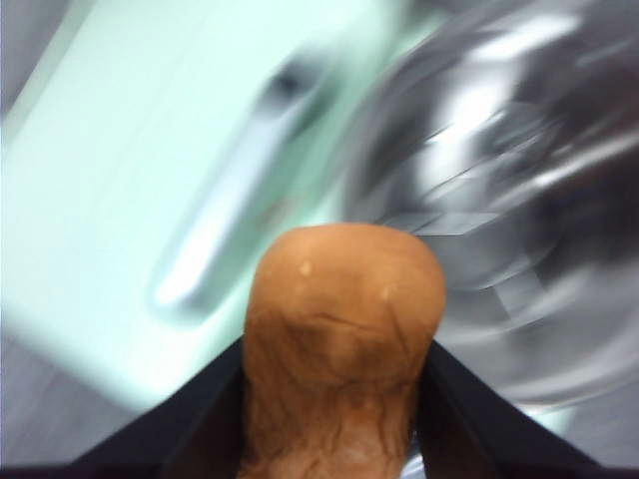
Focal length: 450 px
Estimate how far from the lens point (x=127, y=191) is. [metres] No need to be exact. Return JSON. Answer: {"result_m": 0.23}
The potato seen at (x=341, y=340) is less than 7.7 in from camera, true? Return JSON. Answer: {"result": true}
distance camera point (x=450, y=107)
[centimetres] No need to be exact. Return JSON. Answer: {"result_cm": 18}
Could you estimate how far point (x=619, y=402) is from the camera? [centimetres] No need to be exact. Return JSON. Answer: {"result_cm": 30}
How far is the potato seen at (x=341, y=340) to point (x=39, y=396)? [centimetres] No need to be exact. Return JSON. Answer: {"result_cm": 30}
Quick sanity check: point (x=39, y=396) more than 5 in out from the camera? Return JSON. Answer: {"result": true}
